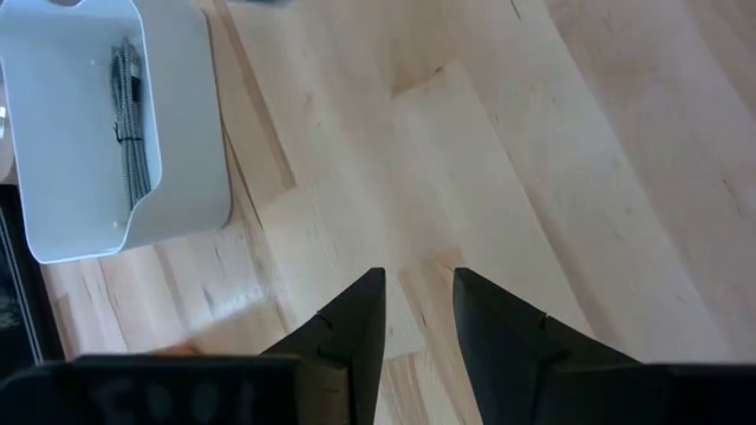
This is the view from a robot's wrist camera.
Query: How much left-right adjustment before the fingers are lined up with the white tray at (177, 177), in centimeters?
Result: left: 14.4
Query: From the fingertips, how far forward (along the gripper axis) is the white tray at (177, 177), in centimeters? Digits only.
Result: 14.6
